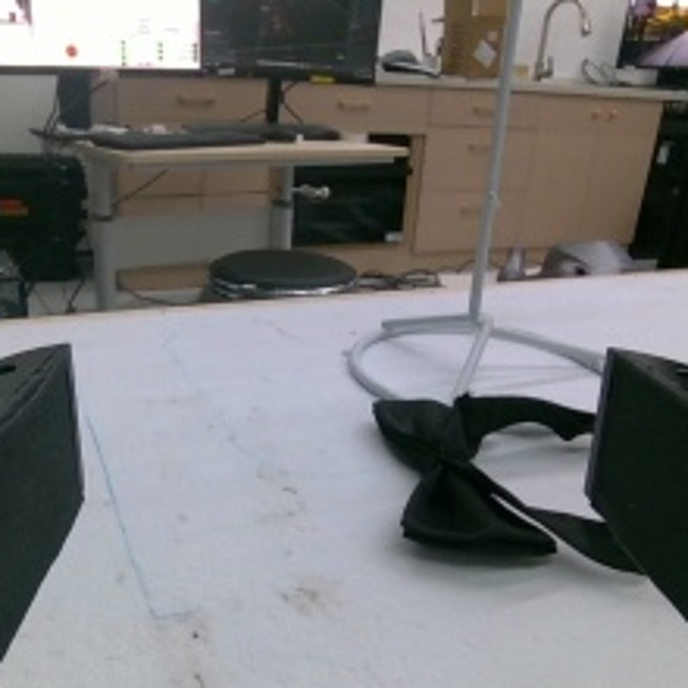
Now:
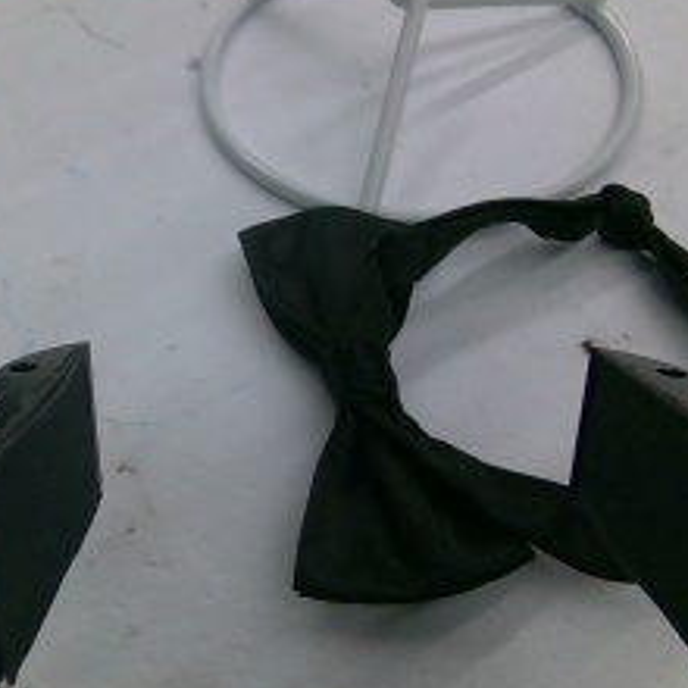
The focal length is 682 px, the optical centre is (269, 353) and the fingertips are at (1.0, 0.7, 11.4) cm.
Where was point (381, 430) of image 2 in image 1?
[458, 469]
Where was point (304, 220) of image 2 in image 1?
[414, 399]
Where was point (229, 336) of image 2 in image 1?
[361, 451]
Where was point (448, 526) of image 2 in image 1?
[502, 520]
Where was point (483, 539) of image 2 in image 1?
[524, 528]
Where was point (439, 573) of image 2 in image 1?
[493, 532]
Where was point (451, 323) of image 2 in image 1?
[505, 465]
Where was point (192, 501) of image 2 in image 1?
[331, 508]
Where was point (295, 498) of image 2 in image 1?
[397, 518]
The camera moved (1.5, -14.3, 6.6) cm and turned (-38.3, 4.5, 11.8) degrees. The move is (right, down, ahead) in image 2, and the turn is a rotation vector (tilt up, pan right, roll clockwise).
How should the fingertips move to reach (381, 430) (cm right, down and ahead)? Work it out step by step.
Match in image 1: (458, 469)
Lens distortion: small
With the camera's turn undone = (458, 469) rotated by (38.3, -4.5, -11.8) degrees = (392, -58)
Disparity in y = -58 - 430 = -488 px
Pixels from centre = -58 - 353 = -411 px
Depth = (focal length * move down - pixels from centre * move ahead) / disparity = (682 * (-14.3) - (-411) * 6.6) / (-488) = (-9752.6 - (-2712.6)) / (-488) = -7040 / (-488) = 14.4 cm
Right of the camera = (x - centre x) * depth / focal length = (381 - 269) * 14.4 / 682 = 2.4 cm
Down from the camera = (y - centre y) * depth / focal length = (430 - 353) * 14.4 / 682 = 1.6 cm
From the fingertips = (right, down, depth) - fingertips = (2.4, 1.6, 14.4) - (1.0, 0.7, 11.4) = (1.4, 0.9, 3.0) cm
Is that point where the fingertips would close? no
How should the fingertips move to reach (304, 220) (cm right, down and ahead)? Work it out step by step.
Match in image 1: (414, 399)
Lens distortion: small
With the camera's turn undone = (414, 399) rotated by (38.3, -4.5, -11.8) degrees = (335, -143)
Disparity in y = -143 - 220 = -363 px
Pixels from centre = -143 - 353 = -496 px
Depth = (focal length * move down - pixels from centre * move ahead) / disparity = (682 * (-14.3) - (-496) * 6.6) / (-363) = (-9752.6 - (-3273.6)) / (-363) = -6479 / (-363) = 17.8 cm
Right of the camera = (x - centre x) * depth / focal length = (304 - 269) * 17.8 / 682 = 0.9 cm
Down from the camera = (y - centre y) * depth / focal length = (220 - 353) * 17.8 / 682 = -3.5 cm
From the fingertips = (right, down, depth) - fingertips = (0.9, -3.5, 17.8) - (1.0, 0.7, 11.4) = (-0.1, -4.2, 6.4) cm
Is that point where the fingertips would close? no
